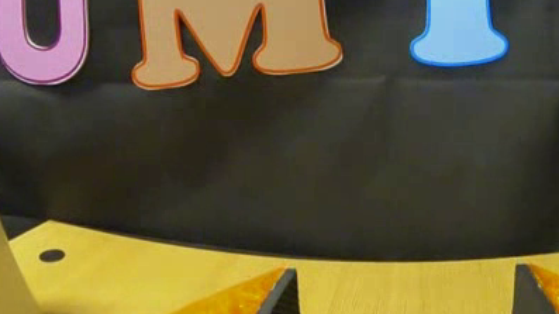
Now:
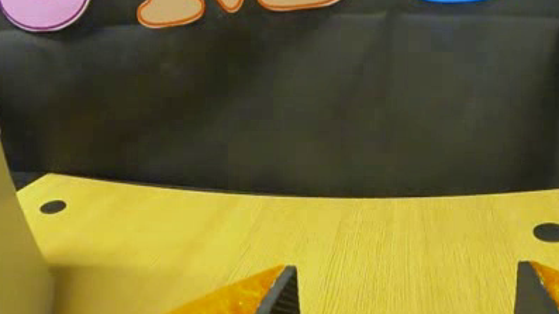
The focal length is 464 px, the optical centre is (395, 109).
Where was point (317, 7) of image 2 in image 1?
[314, 71]
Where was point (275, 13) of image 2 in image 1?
[271, 76]
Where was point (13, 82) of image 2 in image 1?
[11, 133]
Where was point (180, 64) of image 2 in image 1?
[179, 123]
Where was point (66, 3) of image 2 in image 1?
[63, 58]
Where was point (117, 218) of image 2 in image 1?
[116, 270]
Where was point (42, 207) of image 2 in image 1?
[41, 255]
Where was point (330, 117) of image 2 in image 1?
[328, 182]
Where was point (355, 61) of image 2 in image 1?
[354, 126]
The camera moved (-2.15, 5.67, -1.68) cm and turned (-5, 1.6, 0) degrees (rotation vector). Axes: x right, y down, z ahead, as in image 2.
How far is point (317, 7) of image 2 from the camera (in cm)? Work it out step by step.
Same point in image 1: (314, 71)
Lens distortion: too large to triangulate
Estimated depth ≈ 72.6 cm
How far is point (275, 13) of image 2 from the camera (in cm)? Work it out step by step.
Same point in image 1: (271, 76)
Lens distortion: too large to triangulate
Estimated depth ≈ 72.2 cm
